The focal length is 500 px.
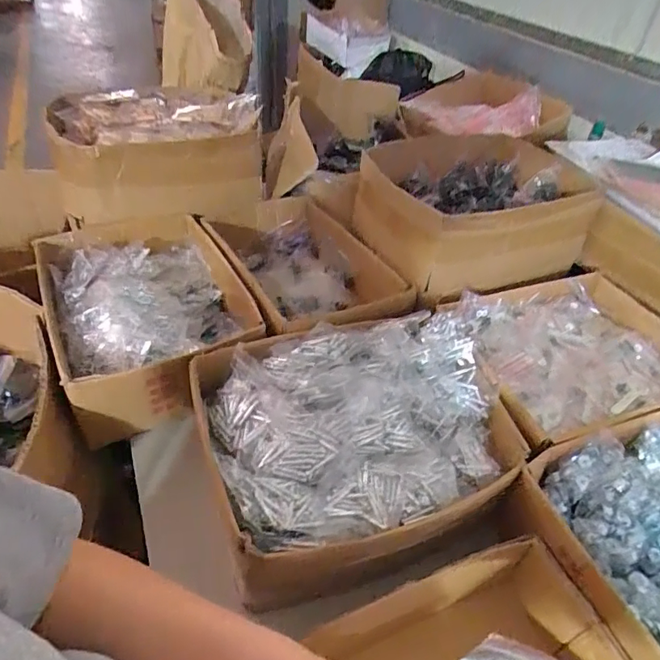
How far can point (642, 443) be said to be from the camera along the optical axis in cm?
54.1

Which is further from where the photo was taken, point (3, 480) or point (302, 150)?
point (302, 150)

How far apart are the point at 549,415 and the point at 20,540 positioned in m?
0.547

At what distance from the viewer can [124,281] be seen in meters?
0.718

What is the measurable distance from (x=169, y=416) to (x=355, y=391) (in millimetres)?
267

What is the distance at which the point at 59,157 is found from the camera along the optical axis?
82.4 centimetres

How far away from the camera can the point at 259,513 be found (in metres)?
0.460

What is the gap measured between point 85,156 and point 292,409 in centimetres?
54.9

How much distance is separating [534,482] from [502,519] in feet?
0.230

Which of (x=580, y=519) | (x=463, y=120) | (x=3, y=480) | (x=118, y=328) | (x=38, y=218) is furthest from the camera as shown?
(x=463, y=120)

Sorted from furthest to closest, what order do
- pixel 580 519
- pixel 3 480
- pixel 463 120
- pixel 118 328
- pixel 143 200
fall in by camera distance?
pixel 463 120
pixel 143 200
pixel 118 328
pixel 580 519
pixel 3 480

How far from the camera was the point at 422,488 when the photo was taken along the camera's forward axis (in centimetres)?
49.5

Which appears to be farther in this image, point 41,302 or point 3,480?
point 41,302

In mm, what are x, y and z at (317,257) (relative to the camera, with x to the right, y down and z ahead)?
(-24, -139, 951)

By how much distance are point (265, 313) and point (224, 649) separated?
0.419m

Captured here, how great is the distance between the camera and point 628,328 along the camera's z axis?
2.435 feet

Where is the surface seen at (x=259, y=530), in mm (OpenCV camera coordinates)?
(-64, 181, 448)

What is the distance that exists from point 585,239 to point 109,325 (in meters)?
0.733

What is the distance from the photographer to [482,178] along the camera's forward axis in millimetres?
888

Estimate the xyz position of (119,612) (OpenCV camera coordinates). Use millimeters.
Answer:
(-126, 169, 297)

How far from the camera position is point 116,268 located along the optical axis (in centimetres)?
73.8

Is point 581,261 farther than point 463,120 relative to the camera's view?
No

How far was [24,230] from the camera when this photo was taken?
103.6 centimetres
